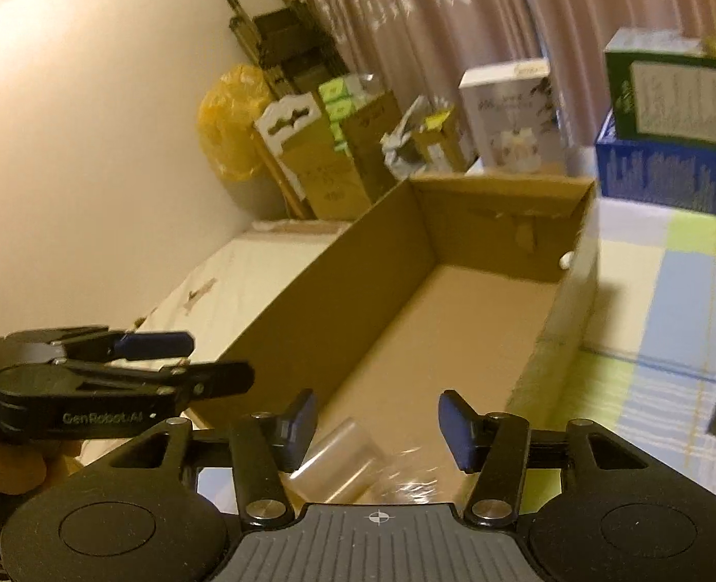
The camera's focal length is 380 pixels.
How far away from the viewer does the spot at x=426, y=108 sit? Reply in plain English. Seen from the camera, the spot at x=426, y=108 lies at a depth of 46.3 inches.
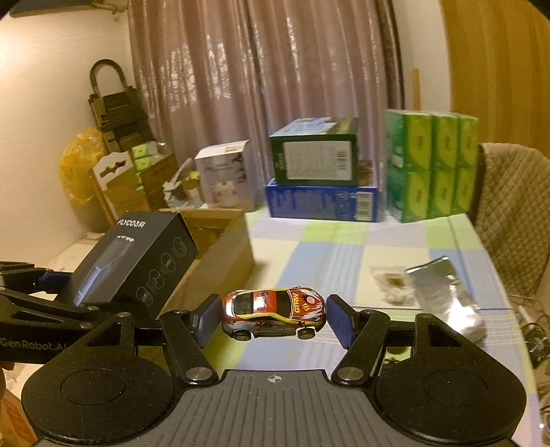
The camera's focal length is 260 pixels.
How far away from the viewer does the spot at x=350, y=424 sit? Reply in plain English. Seen from the camera, the spot at x=350, y=424 lies at a depth of 1.6 inches.
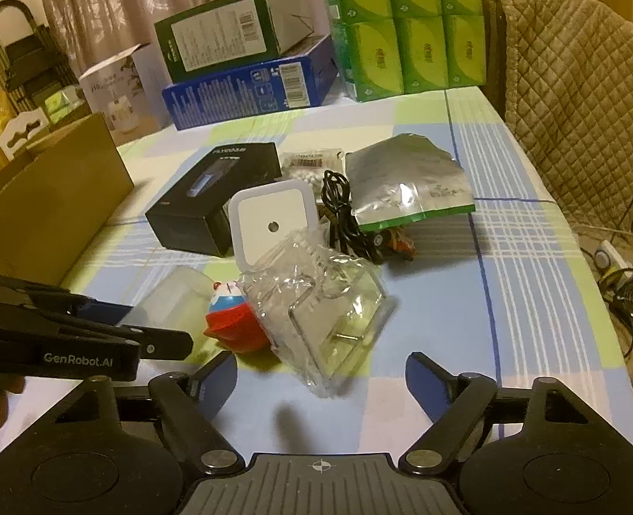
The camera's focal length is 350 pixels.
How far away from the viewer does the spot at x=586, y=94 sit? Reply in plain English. Seen from the camera, the spot at x=586, y=94 lies at a depth of 18.9 inches.
